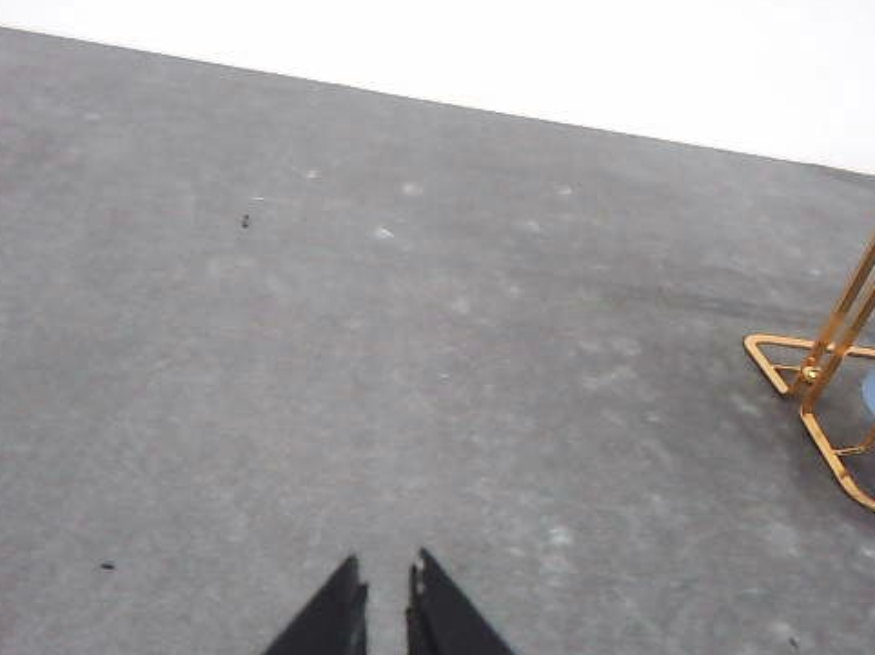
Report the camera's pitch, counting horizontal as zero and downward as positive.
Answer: ~30 degrees.
